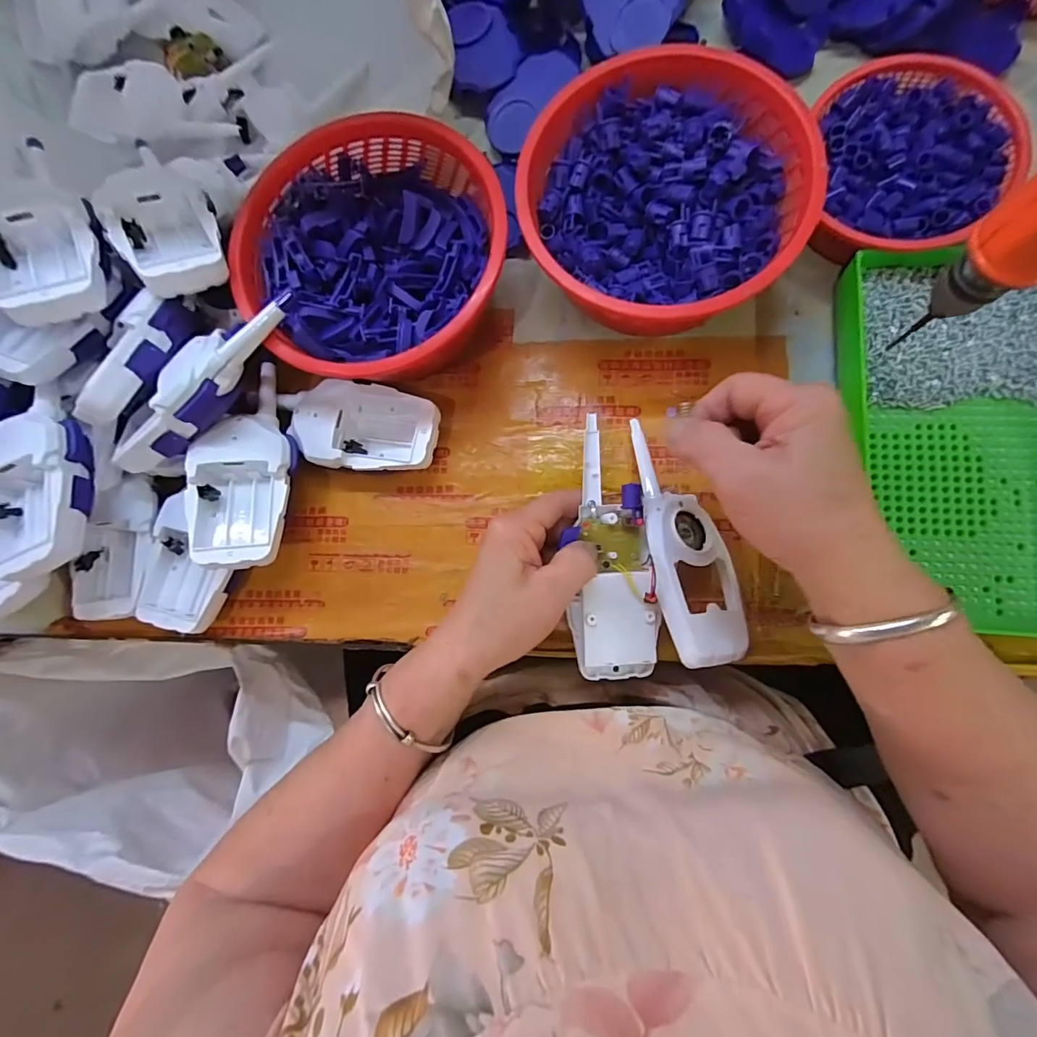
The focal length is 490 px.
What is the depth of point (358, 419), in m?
0.345
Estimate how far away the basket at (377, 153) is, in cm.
34.5
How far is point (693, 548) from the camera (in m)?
0.309
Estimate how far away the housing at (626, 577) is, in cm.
31.2
